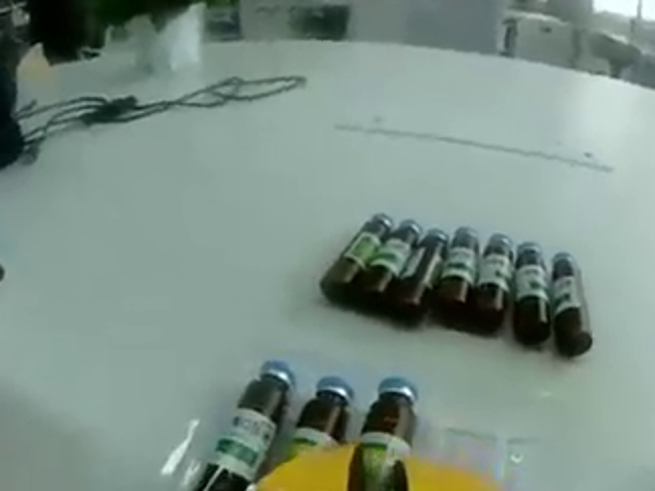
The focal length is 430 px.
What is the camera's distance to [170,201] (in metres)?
0.327

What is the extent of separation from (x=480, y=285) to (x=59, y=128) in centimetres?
62.8

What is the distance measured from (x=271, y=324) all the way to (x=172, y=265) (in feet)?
0.281

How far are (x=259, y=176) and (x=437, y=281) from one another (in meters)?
0.195

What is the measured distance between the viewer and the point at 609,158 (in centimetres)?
37.8

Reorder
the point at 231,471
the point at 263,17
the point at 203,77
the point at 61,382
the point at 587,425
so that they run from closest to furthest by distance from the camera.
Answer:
the point at 231,471
the point at 587,425
the point at 61,382
the point at 203,77
the point at 263,17

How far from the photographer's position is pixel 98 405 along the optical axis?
0.171 metres

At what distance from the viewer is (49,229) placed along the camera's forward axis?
306mm

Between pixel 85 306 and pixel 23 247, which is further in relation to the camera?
pixel 23 247

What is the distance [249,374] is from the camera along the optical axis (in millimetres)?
186

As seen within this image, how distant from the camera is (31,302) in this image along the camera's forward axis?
0.232 metres

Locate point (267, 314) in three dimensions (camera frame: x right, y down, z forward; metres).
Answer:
(-0.031, 0.035, 0.218)

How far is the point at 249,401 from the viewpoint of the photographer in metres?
0.147

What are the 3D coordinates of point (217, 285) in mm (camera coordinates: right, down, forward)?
(-63, 23, 239)

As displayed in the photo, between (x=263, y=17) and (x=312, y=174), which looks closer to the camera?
(x=312, y=174)

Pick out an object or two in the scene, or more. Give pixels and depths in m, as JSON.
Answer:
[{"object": "medicine bottle", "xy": [377, 479], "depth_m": 0.107}]

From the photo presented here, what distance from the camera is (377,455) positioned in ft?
0.375

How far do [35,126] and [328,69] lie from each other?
512 mm
